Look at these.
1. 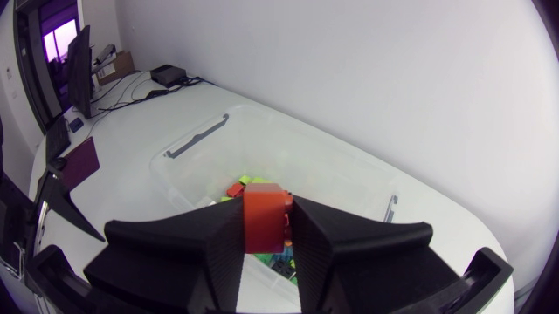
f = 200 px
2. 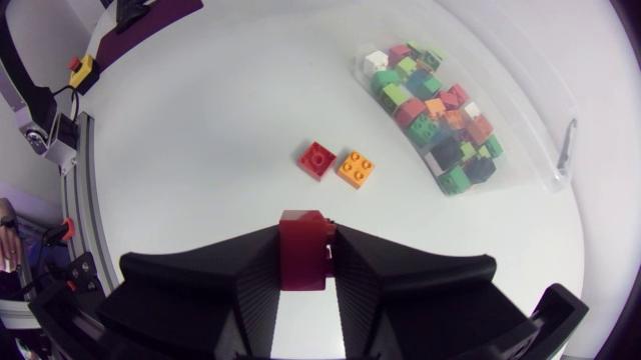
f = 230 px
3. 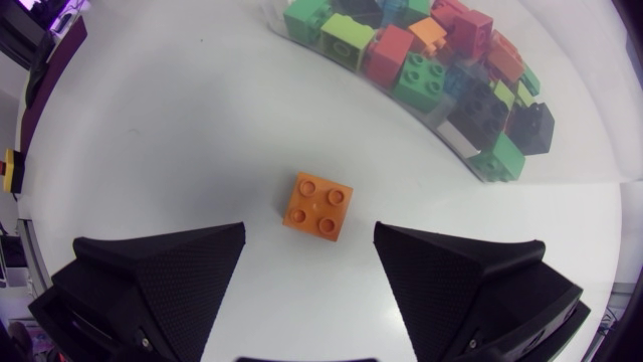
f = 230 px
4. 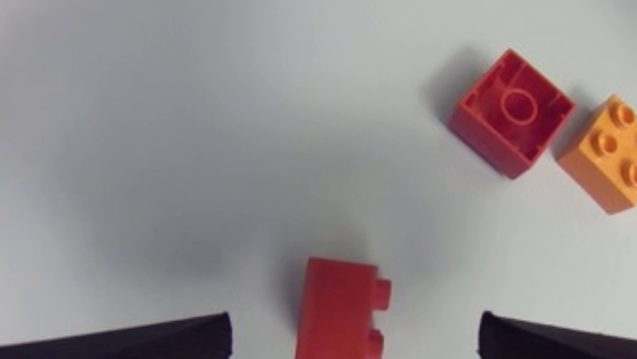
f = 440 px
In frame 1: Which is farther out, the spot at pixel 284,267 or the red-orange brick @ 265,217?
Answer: The spot at pixel 284,267 is farther.
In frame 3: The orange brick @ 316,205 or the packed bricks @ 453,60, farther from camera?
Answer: The orange brick is further away.
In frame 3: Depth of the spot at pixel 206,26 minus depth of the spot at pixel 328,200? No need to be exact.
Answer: The spot at pixel 206,26 is farther by 5 cm.
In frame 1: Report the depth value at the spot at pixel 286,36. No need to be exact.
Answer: That's 50 cm.
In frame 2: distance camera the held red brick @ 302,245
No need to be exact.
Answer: About 9 cm from the camera.
